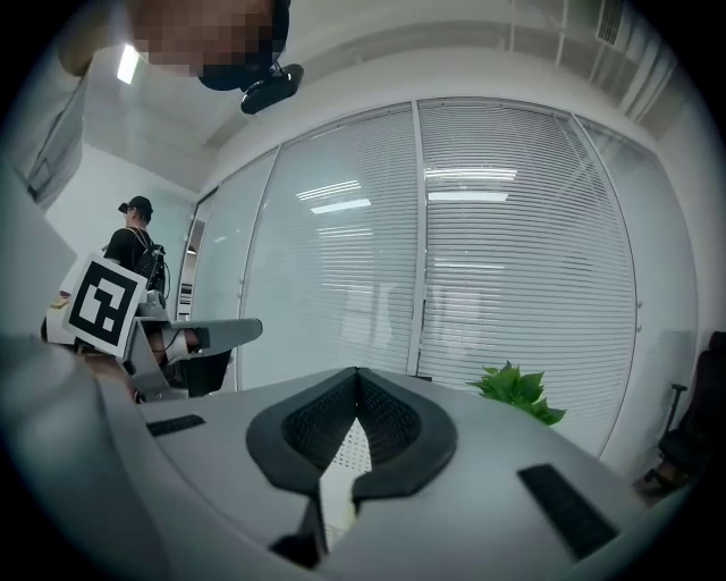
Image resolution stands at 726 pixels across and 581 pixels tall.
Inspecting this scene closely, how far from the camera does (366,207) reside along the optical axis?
75.9 centimetres

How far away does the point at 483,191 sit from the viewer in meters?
0.570

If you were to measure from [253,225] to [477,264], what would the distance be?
4.431ft

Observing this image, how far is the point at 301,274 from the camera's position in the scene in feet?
2.768

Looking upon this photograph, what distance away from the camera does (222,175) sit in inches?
61.05

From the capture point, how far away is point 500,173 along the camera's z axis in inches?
21.41

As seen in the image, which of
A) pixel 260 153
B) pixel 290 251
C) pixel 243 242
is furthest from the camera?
pixel 260 153

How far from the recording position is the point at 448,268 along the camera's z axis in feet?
1.965

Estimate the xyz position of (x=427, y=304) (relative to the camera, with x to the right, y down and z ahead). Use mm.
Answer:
(235, 63, 612)

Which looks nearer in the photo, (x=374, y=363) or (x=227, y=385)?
(x=374, y=363)

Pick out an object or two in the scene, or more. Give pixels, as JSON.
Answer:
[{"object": "basket", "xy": [344, 448]}]

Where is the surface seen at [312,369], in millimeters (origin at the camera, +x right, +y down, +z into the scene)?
(-242, 388, 751)

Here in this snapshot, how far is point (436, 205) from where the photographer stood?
25.21 inches

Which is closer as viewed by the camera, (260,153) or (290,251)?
(290,251)

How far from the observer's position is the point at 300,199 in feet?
3.056

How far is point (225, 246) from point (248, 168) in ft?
2.710

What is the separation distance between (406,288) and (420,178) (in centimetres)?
49.8

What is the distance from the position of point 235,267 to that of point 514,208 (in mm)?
1649
